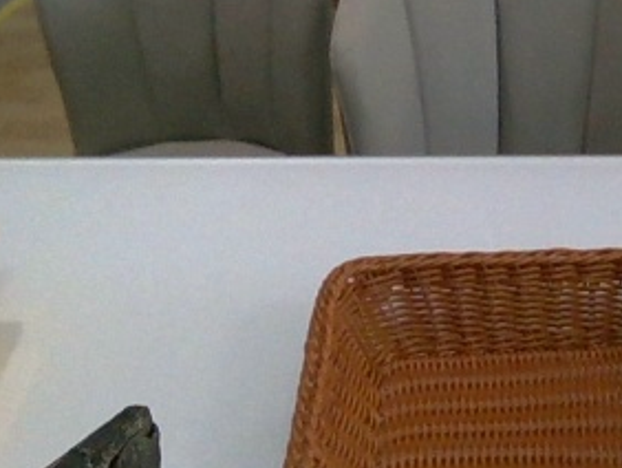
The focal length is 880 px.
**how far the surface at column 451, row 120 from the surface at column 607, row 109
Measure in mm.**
About 210 millimeters.

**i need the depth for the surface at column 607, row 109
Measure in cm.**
Depth: 112.6 centimeters.

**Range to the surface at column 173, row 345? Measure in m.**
Estimated at 0.649 meters.

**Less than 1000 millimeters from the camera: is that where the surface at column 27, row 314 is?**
Yep

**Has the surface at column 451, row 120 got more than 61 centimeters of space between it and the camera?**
Yep

